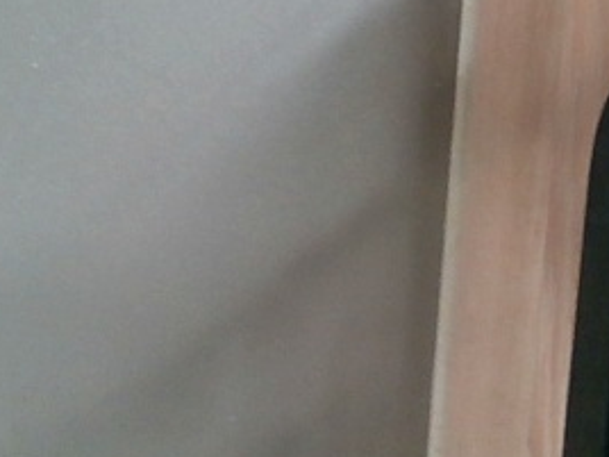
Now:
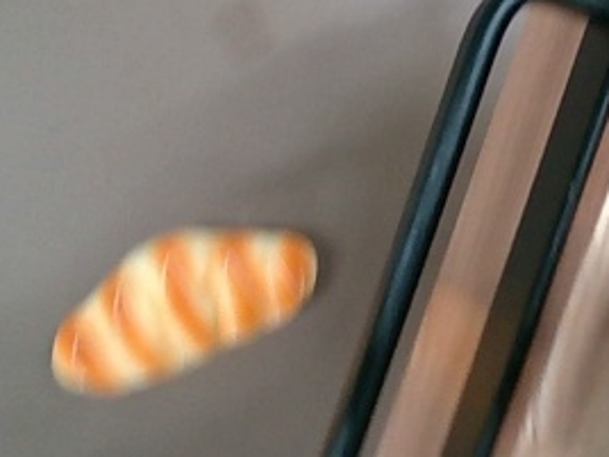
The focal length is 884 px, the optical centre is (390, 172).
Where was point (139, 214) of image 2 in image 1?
out of view
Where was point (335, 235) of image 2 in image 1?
out of view
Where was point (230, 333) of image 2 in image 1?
out of view
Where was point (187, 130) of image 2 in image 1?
out of view
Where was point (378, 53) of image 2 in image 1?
out of view
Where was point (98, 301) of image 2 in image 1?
out of view
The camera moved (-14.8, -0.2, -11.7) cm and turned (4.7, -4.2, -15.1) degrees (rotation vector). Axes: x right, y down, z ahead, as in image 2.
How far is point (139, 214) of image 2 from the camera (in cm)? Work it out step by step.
In image 1: out of view, so can't triangulate
Estimated depth ≈ 44.7 cm
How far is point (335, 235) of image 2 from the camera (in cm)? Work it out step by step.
In image 1: out of view, so can't triangulate
Estimated depth ≈ 46.0 cm
